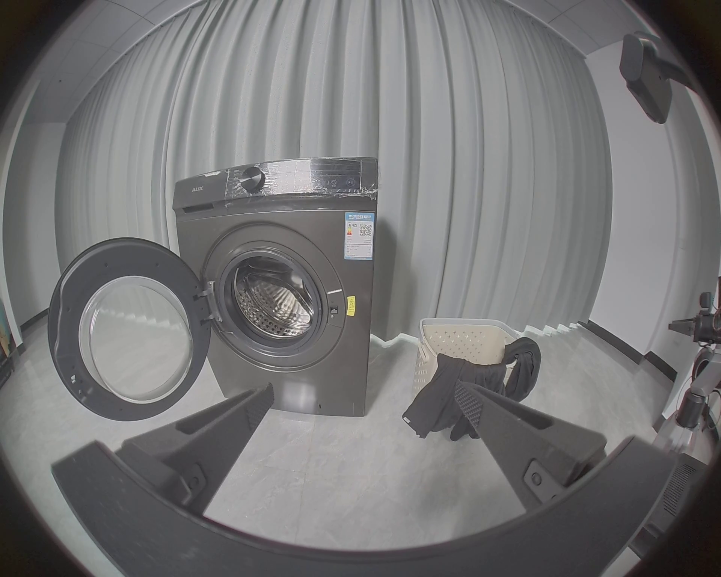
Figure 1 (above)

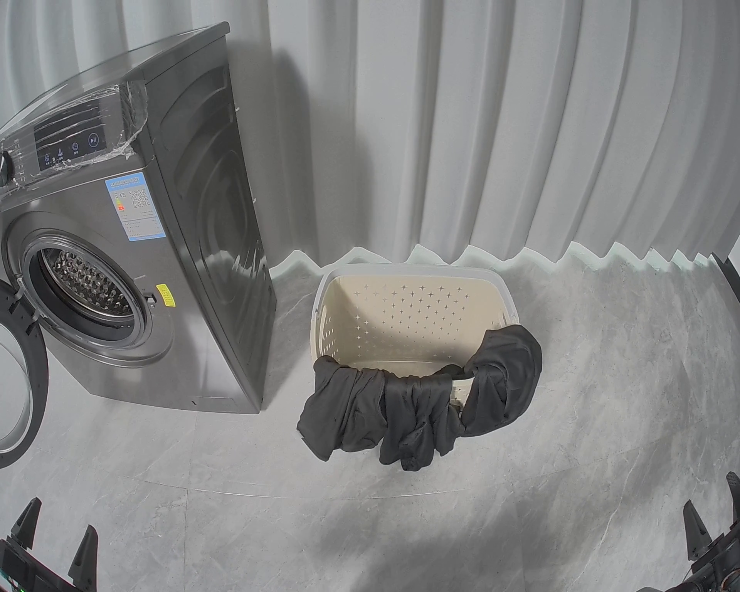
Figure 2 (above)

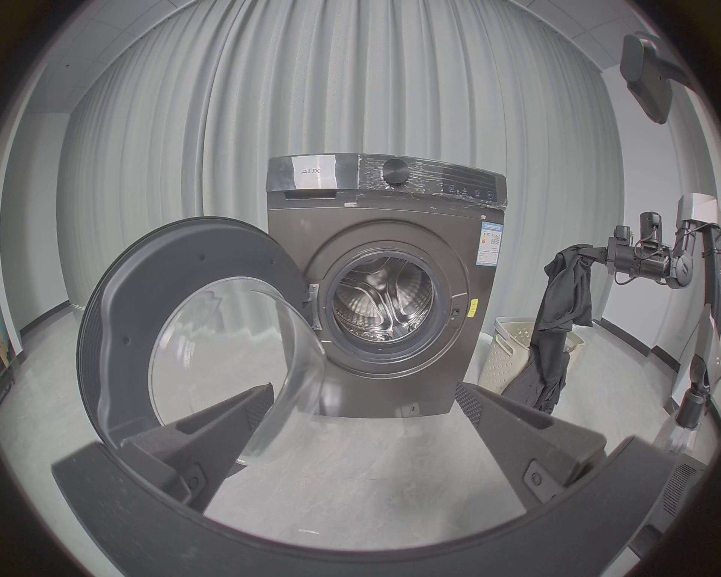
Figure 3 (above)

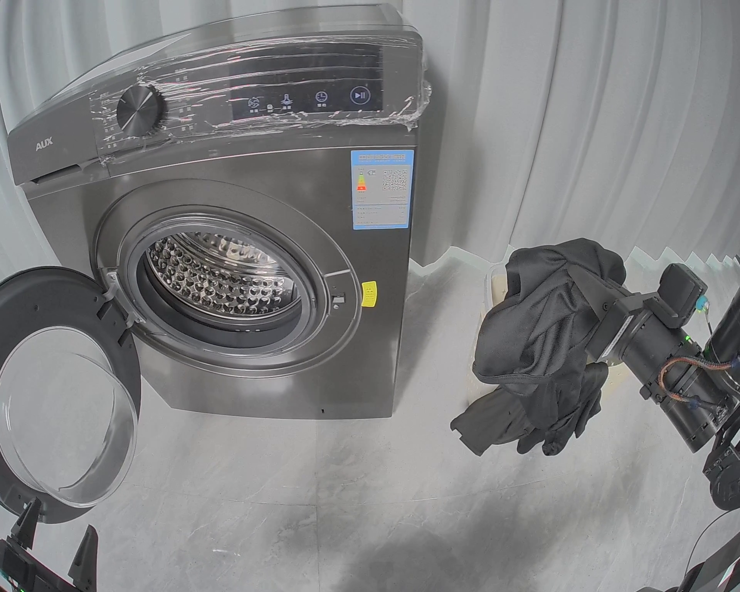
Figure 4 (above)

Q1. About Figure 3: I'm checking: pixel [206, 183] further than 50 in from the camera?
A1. No

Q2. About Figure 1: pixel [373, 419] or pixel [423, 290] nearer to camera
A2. Pixel [373, 419]

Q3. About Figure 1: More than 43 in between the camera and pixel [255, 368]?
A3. No

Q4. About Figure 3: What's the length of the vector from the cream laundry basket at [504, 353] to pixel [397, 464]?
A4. Approx. 21.7 in

